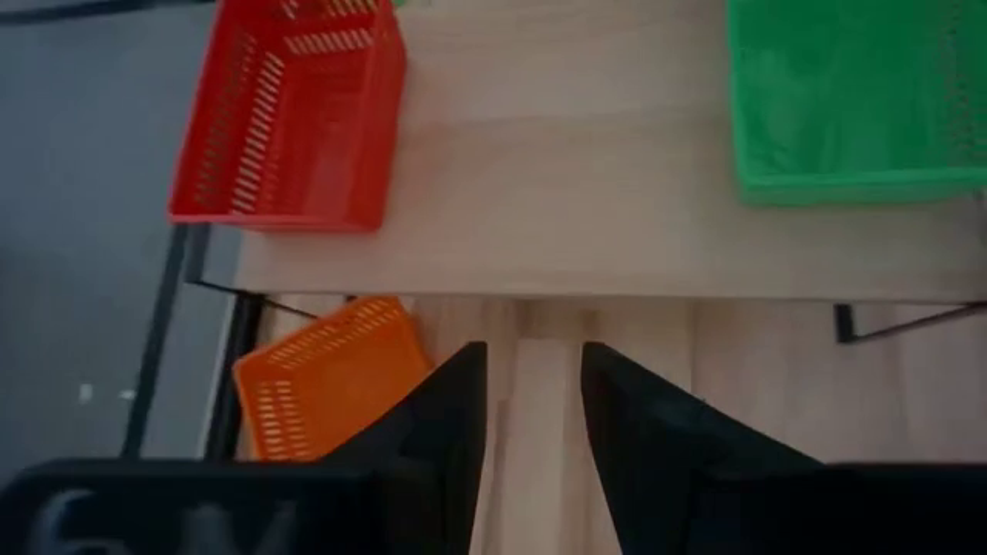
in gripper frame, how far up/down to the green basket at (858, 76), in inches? Move 2.7 in up.
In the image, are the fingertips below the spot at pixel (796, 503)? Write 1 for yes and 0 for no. 0.
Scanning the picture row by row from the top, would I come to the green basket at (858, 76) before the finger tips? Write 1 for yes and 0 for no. 1.
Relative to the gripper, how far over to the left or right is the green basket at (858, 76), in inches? For the green basket at (858, 76): 6.8 in right.
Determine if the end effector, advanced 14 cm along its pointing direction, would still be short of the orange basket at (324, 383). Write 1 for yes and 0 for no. 1
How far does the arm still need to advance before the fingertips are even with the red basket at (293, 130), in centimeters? About 23.9 cm.
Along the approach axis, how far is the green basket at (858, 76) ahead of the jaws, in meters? It's 0.177 m.
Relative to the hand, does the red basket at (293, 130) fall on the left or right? It's left for the red basket at (293, 130).
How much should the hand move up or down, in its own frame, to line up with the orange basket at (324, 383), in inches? Move 7.1 in down.
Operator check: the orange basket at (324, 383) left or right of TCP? It's left for the orange basket at (324, 383).
